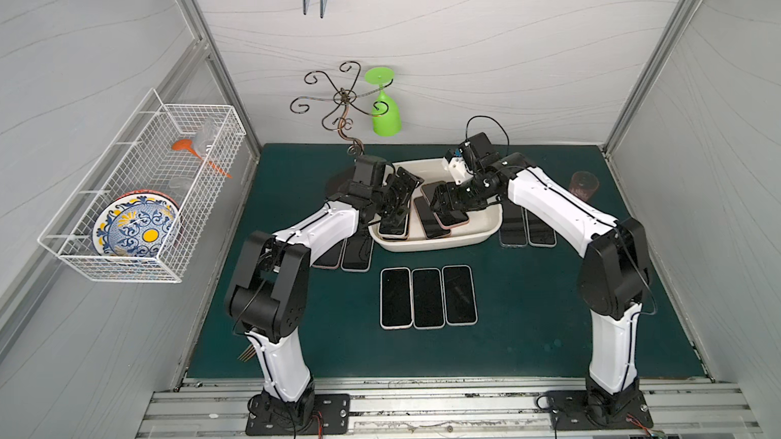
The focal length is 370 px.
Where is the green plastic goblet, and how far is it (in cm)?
(386, 120), 101.5 cm
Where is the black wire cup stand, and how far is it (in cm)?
(336, 119), 84.3 cm
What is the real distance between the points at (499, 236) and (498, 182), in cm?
38.0
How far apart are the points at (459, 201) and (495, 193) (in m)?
0.142
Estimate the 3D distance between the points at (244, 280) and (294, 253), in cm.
7.8
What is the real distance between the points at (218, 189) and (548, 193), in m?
0.610
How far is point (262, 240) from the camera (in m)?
0.514
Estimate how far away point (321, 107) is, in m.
0.880
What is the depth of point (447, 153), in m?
0.861
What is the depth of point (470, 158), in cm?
74.5
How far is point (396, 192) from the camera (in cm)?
85.2
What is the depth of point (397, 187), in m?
0.853
